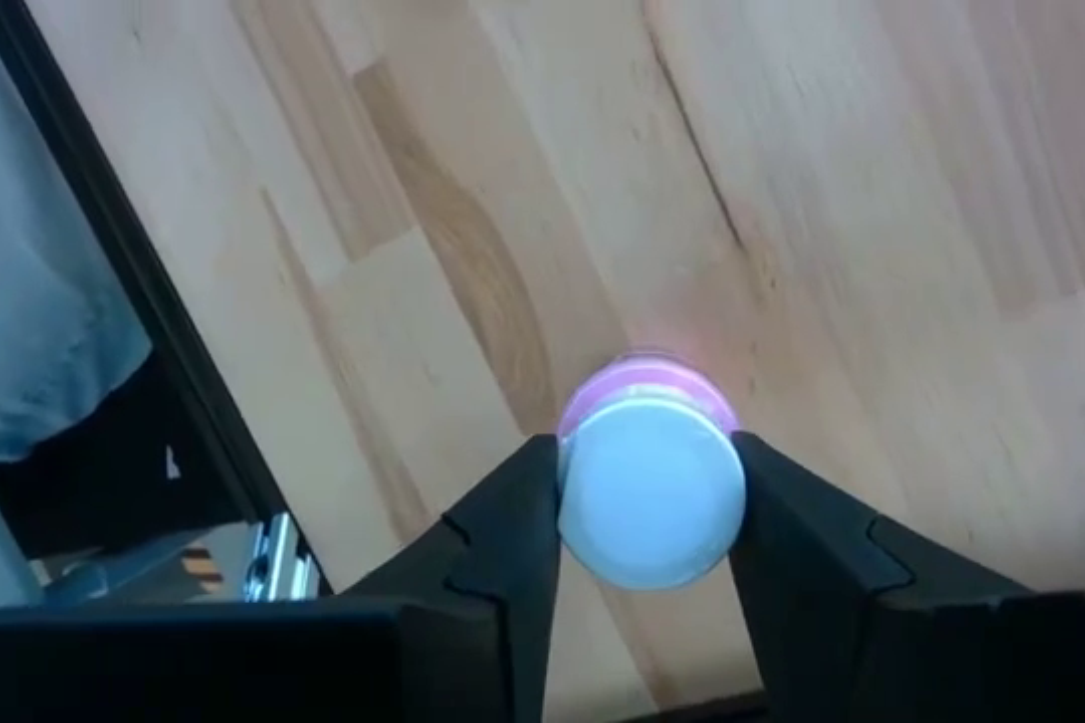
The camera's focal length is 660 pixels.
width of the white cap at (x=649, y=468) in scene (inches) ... 1.0
